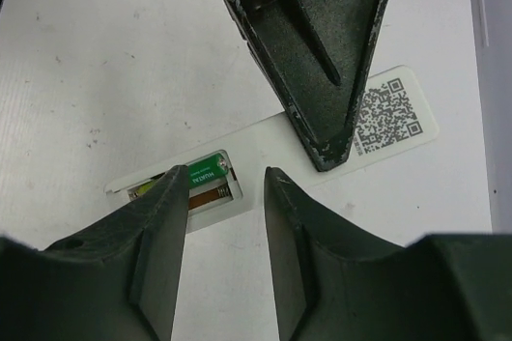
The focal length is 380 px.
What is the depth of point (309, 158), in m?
0.162
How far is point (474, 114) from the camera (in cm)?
61.4
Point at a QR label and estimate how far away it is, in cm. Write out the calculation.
Position in the image: (387, 122)
Edge pixels: (370, 88), (391, 144)
Size in the image = sqrt((391 - 370)^2 + (144 - 88)^2) = 60 px
Real size: about 2.5 cm
Distance = focal length * real size / size in the image = 380 * 2.5 / 60 = 15.8 cm
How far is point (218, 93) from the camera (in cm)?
46.4
